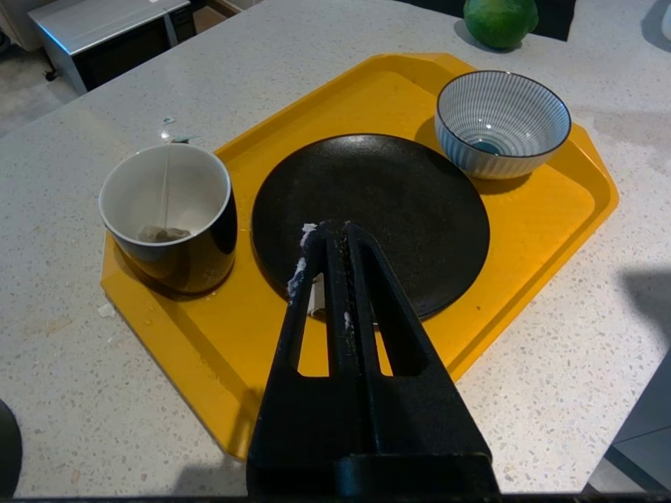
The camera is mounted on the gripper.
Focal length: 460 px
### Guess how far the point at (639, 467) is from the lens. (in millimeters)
1038 millimeters

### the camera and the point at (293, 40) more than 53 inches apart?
No

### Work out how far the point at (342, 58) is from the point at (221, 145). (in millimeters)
202 millimeters

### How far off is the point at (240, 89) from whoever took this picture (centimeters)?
52.4 centimeters

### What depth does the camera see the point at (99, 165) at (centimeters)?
44.4 centimeters

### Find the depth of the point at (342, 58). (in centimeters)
56.5 centimeters

